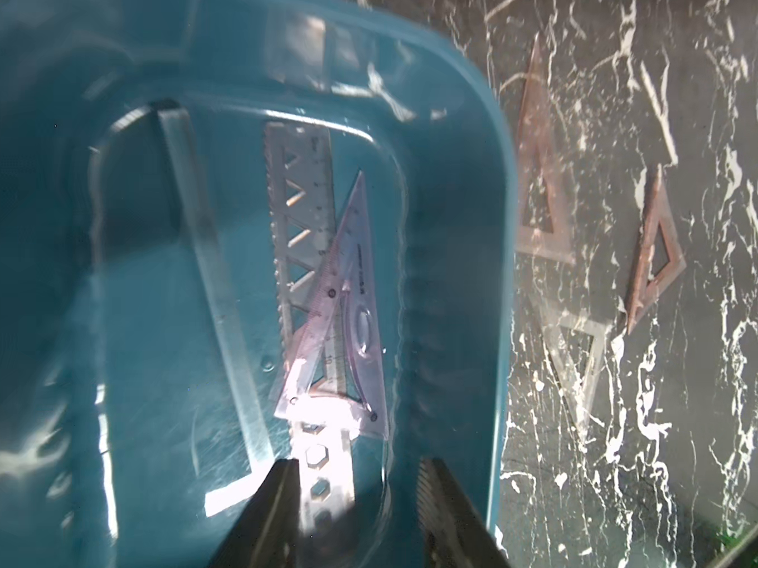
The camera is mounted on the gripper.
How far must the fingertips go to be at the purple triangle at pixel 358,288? approximately 10.2 cm
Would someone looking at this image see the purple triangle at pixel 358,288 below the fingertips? no
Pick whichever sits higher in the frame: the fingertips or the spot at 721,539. the fingertips
